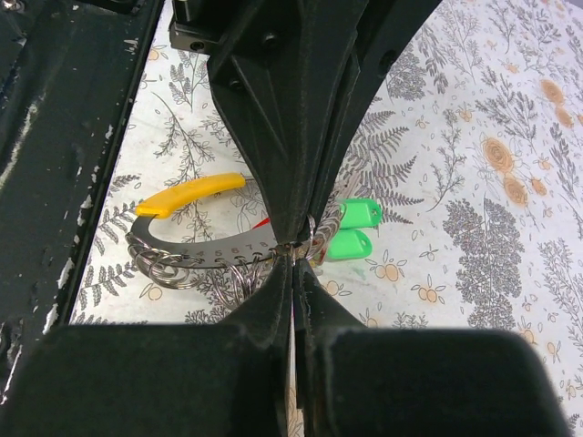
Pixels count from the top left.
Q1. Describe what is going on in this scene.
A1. A black gripper is closing on or holding a bunch of metal rings with colourful tags, over a pale cloth printed with plants. Yellow and green pieces stand out on the bunch, and a worn dark surface runs along the left side.

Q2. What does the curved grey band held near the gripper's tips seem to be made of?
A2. It seems to be made of metal.

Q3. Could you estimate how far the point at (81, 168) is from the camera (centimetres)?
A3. The point at (81, 168) sits about 20.9 cm away.

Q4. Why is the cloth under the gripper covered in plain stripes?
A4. It isn't striped; the cloth has a printed pattern of ferns, leaves and other plants.

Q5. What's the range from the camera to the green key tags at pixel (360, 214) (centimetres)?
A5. Looks like 23.4 cm.

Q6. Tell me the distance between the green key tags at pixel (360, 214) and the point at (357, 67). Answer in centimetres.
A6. About 12.2 cm.

